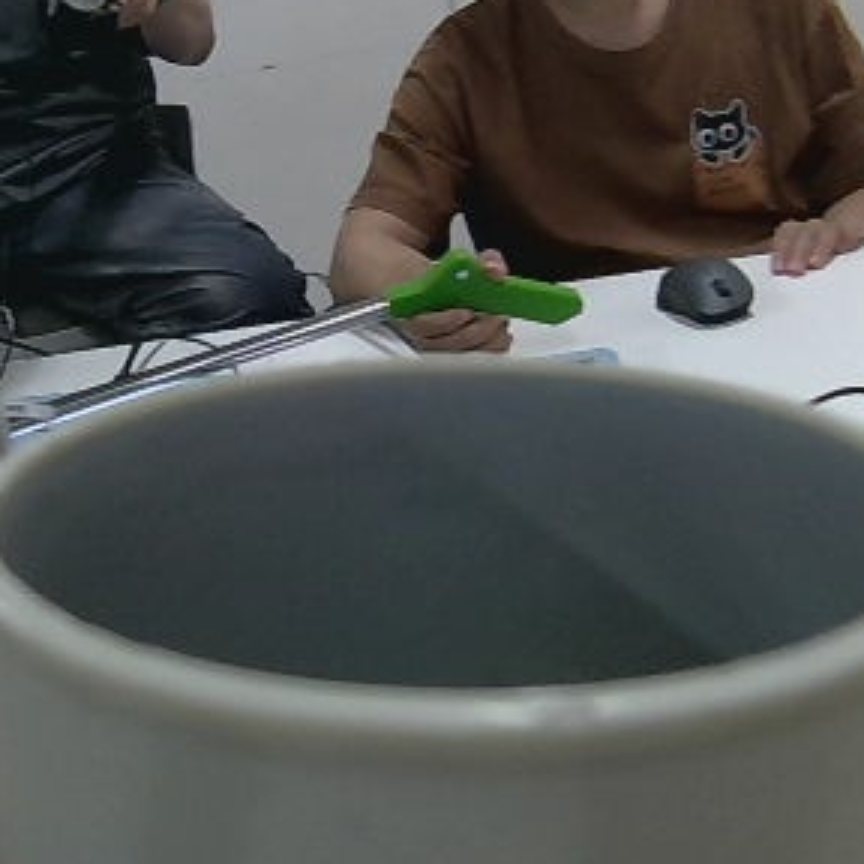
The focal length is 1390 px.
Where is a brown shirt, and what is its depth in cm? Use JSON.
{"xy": [586, 163], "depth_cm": 146.6}
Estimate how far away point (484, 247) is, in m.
1.552
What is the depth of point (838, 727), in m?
0.097
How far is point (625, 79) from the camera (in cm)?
144.7
